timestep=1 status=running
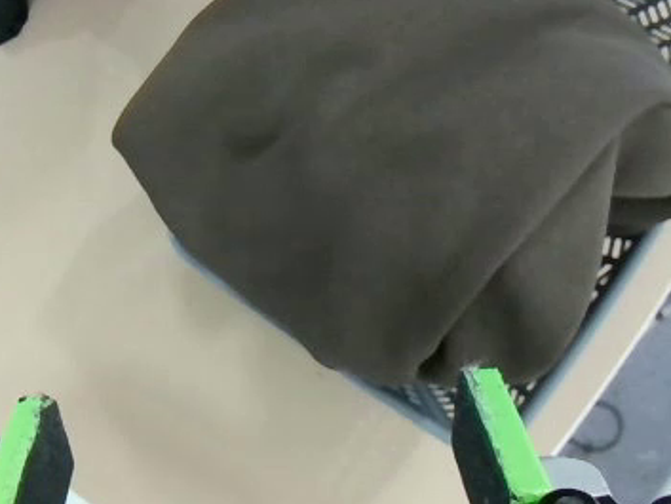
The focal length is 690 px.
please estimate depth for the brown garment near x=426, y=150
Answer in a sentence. It's roughly 24.1 centimetres from the lens.
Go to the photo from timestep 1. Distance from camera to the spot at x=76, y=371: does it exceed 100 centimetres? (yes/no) no
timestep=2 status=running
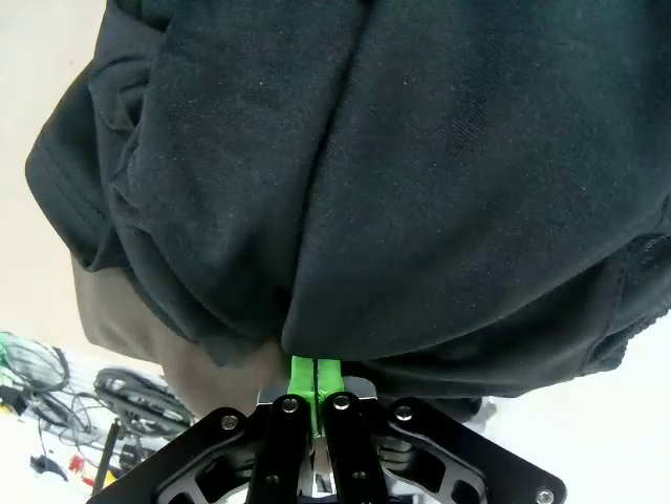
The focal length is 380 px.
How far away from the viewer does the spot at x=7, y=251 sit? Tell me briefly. 35.0 centimetres from the camera.
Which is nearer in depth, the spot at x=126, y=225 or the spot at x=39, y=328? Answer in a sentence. The spot at x=126, y=225 is in front.
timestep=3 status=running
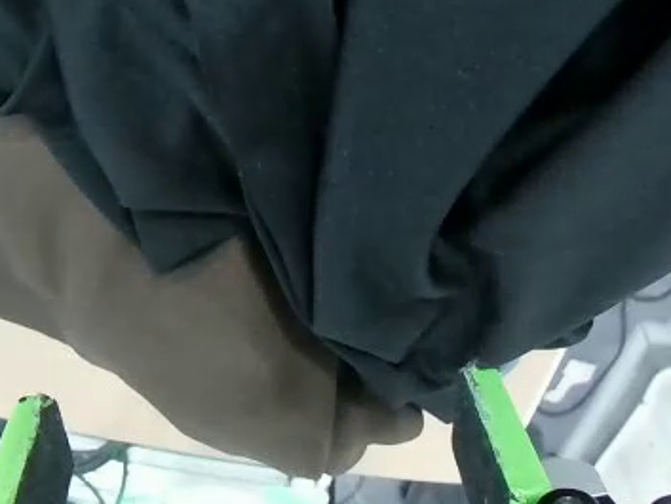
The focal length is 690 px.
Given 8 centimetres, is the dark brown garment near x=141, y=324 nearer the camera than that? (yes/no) no
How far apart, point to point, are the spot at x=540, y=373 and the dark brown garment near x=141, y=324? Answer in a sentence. It comes to 38.0 centimetres.
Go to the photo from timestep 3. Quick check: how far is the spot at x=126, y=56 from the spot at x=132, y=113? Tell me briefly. Looks like 1.4 centimetres.
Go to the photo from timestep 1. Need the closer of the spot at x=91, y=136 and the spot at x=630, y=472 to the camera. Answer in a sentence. The closer one is the spot at x=91, y=136.
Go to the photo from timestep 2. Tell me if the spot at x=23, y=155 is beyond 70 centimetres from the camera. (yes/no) no
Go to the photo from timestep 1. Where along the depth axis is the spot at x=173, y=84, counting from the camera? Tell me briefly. Roughly 28.0 centimetres from the viewpoint.
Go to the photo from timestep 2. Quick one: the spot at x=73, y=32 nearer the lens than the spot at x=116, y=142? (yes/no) no
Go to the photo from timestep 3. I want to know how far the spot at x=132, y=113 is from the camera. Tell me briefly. Looks like 15.6 centimetres.
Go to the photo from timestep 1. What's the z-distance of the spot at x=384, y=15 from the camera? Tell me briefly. About 25.3 centimetres from the camera.
